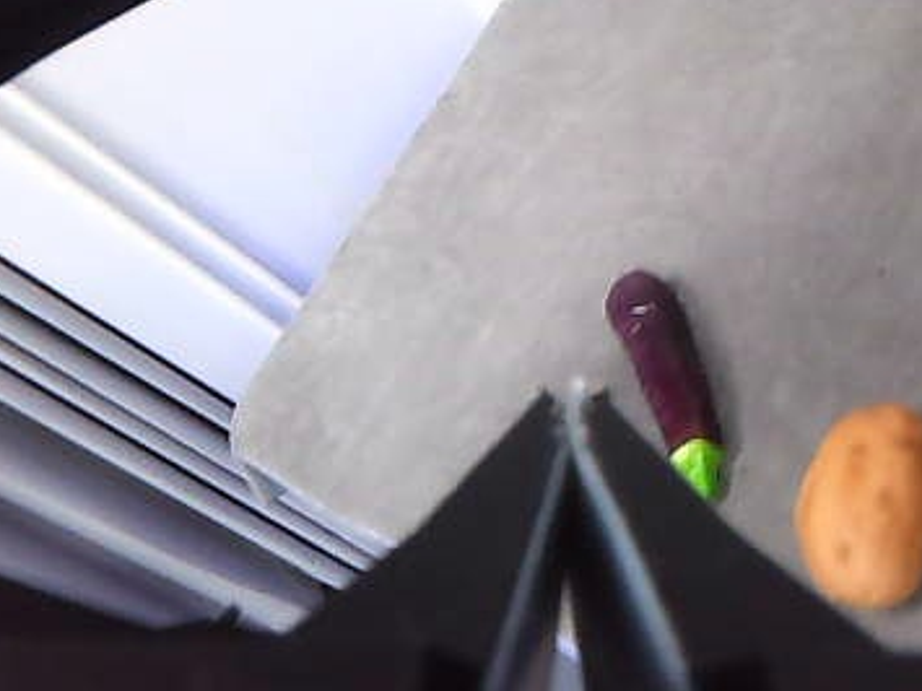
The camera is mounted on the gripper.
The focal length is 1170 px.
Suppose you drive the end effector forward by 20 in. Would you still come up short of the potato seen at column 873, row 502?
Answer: no
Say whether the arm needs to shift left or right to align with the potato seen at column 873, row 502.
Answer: Looks like right.
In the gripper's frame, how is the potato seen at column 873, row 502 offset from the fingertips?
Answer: Move 5.2 in right, 9.7 in down and 12.6 in forward.
